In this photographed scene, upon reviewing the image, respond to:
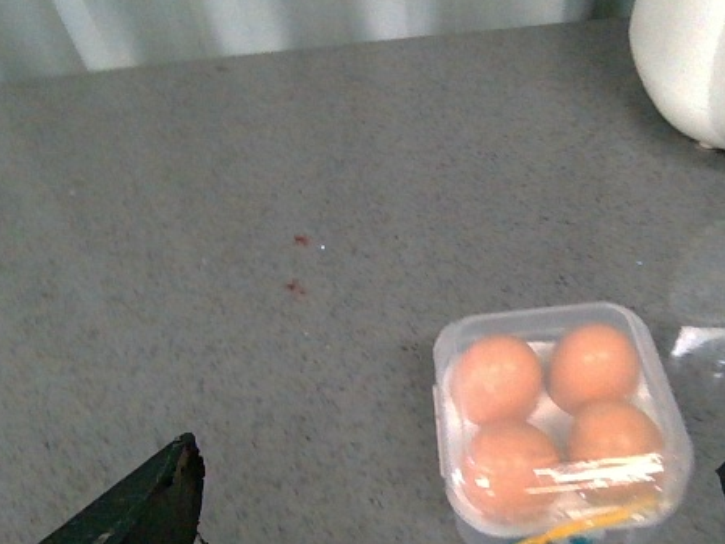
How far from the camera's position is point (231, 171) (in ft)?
1.70

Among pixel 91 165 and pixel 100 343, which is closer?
pixel 100 343

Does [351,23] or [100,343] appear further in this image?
[351,23]

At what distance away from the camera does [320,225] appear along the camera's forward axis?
456mm

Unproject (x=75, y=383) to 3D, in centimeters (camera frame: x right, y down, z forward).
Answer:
(-16.6, 6.5, 37.9)

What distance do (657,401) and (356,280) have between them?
0.681 ft

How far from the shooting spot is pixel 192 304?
0.41m

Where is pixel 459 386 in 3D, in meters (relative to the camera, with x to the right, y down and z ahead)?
(0.042, 0.050, 0.276)

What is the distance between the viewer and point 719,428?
304 mm

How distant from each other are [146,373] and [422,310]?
6.50 inches

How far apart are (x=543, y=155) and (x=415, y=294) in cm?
17.0

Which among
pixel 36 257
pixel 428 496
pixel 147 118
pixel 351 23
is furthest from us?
pixel 351 23

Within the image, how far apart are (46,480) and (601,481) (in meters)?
0.28

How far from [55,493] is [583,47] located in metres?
0.55

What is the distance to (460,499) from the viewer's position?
0.26 meters

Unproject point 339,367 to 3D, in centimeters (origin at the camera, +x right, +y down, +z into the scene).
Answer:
(-1.2, 5.4, 36.2)

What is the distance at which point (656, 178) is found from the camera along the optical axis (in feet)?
1.47

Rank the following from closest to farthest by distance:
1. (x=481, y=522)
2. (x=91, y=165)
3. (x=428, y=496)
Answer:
(x=481, y=522) → (x=428, y=496) → (x=91, y=165)

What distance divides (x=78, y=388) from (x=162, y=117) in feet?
0.99

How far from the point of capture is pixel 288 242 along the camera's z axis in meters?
0.45

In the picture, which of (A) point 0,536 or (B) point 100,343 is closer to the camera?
(A) point 0,536

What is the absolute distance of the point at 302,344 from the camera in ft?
1.24

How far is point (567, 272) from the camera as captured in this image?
0.39m
